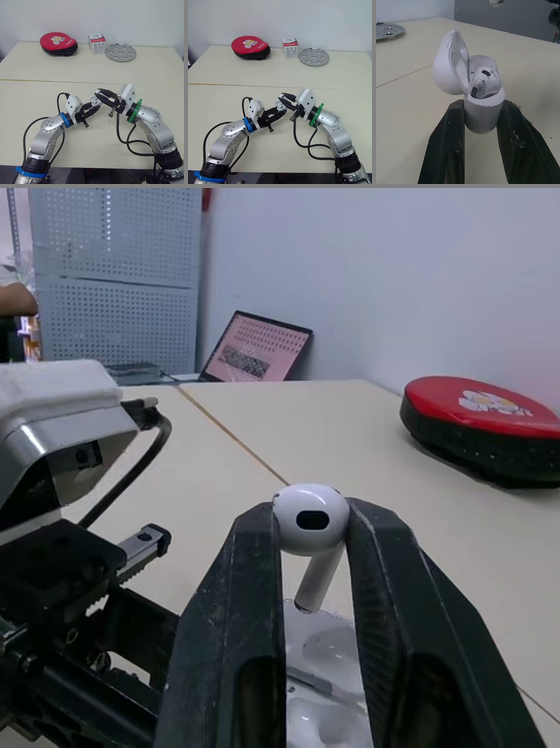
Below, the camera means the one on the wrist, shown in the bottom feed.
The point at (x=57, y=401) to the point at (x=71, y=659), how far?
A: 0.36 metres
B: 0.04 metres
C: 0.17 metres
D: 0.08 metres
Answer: D
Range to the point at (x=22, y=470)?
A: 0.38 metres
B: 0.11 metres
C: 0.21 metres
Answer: B
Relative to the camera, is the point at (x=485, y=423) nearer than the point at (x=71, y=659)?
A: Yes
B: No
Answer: B
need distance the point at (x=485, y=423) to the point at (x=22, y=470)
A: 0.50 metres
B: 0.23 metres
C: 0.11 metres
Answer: A
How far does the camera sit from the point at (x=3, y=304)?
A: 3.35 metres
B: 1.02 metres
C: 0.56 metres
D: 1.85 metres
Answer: B
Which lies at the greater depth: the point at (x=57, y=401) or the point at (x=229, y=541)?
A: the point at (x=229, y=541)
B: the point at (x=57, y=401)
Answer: B
